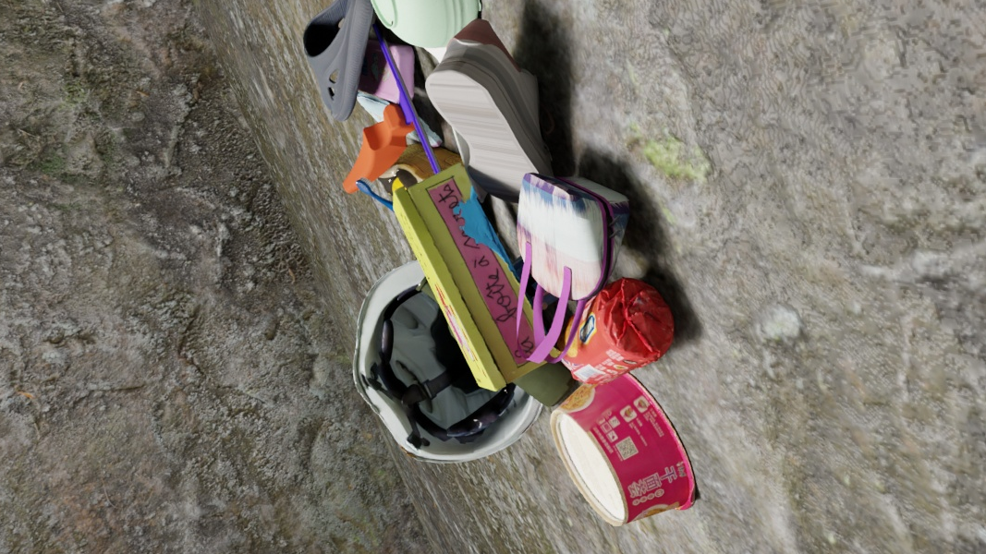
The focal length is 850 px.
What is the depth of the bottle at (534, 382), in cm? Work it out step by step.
Edge pixels: (431, 336), (578, 384)
Real size ≈ 17.7 cm
Size in pixels = √((578 - 431)² + (384 - 336)²) = 155 px
Distance = focal length · real size / size in pixels = 850 · 17.7 / 155 = 97.1 cm
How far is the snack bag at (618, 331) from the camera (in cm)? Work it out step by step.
Edge pixels: (567, 368), (663, 299)
Real size ≈ 11.1 cm
Size in pixels = √((663 - 567)² + (368 - 299)²) = 118 px
Distance = focal length · real size / size in pixels = 850 · 11.1 / 118 = 80.0 cm
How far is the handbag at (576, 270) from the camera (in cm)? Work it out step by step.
Edge pixels: (574, 178), (552, 362)
Real size ≈ 16.8 cm
Size in pixels = √((574 - 552)² + (362 - 178)²) = 185 px
Distance = focal length · real size / size in pixels = 850 · 16.8 / 185 = 77.2 cm
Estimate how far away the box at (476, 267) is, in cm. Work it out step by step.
Edge pixels: (427, 178), (523, 384)
Real size ≈ 23.5 cm
Size in pixels = √((523 - 427)² + (384 - 178)²) = 227 px
Distance = focal length · real size / size in pixels = 850 · 23.5 / 227 = 88.0 cm
